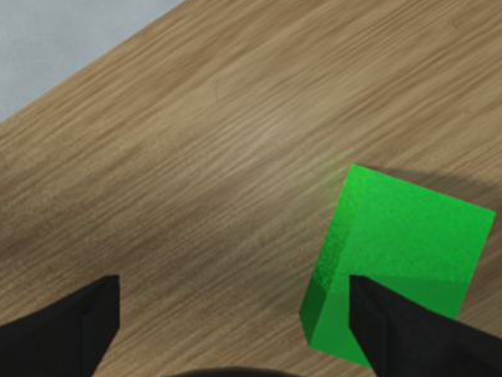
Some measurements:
How much approach distance remains between the fingertips and point (378, 47)?
1: 0.103 metres
2: 0.028 metres
3: 0.015 metres
4: 0.054 metres
-> 2: 0.028 metres
Are the gripper fingertips closer than 0.072 metres to the block at (392, 252)?
1: No
2: Yes
-> 2: Yes
how far is point (378, 47) off the gripper centerline, left or right?
1: right: 0.054 metres
2: left: 0.054 metres
-> 1: right: 0.054 metres
In the end effector frame, what up/down move lines me up with point (378, 47)?
1: up: 0.086 metres
2: down: 0.086 metres
-> 1: up: 0.086 metres
